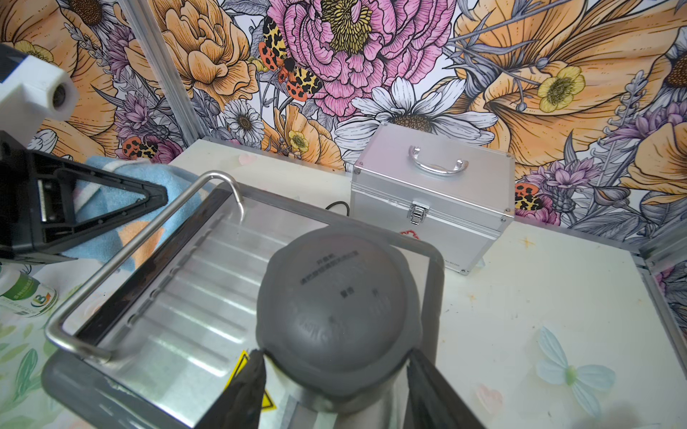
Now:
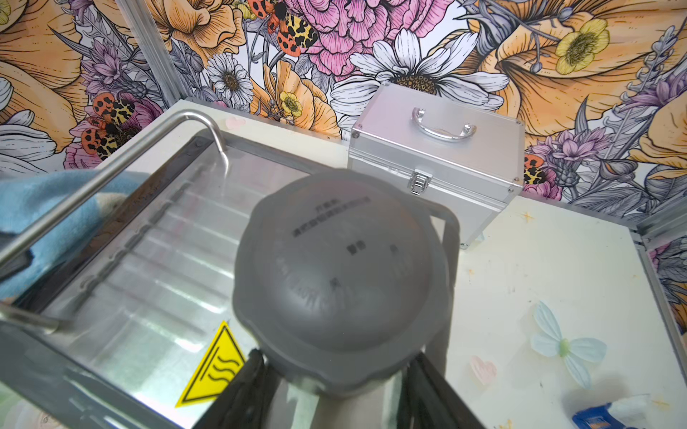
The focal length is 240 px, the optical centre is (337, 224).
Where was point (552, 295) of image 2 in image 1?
[556, 321]
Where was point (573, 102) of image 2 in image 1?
[559, 135]
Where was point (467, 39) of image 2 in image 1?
[456, 84]
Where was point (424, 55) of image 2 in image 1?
[418, 98]
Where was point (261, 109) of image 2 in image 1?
[271, 146]
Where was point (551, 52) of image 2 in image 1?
[533, 94]
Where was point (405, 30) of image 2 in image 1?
[400, 78]
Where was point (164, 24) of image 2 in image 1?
[188, 76]
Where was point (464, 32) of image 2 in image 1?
[453, 79]
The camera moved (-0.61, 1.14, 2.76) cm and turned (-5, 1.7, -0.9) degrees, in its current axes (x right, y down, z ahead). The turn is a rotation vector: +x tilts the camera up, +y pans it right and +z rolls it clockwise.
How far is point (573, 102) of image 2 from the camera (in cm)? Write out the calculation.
In image 1: (559, 135)
Lens distortion: small, but non-square pixels can throw off triangulation
Depth ~ 42.0 cm
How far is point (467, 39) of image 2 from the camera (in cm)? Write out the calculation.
In image 1: (456, 84)
Lens distortion: small, but non-square pixels can throw off triangulation
Depth ~ 40.8 cm
